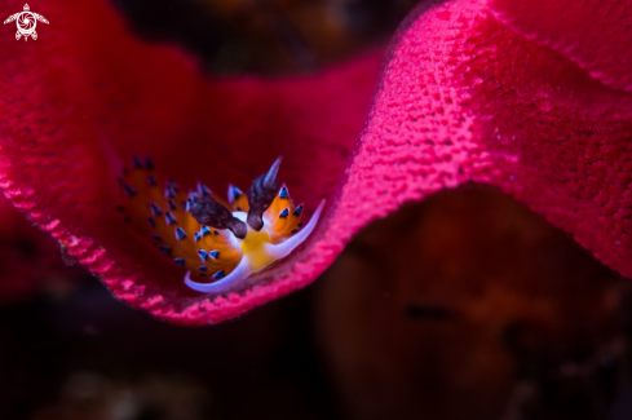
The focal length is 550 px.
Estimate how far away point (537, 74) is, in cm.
3.1
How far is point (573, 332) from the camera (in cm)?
4.1
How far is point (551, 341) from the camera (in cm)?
4.1
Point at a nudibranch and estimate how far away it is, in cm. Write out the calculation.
Location: (213, 224)
Endpoints: (118, 208), (304, 239)
Span in pixels = sqrt((304 - 118)^2 + (239 - 208)^2) = 189 px
Actual span: about 1.1 cm
Depth = focal length * actual span / span in pixels = 550 * 1.1 / 189 = 3.2 cm
